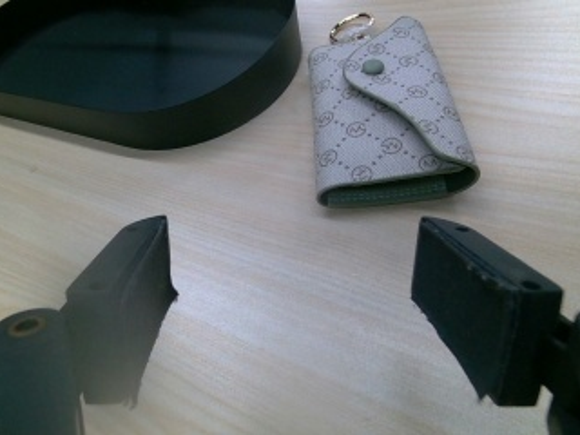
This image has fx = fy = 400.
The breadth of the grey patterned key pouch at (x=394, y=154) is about 62 mm.
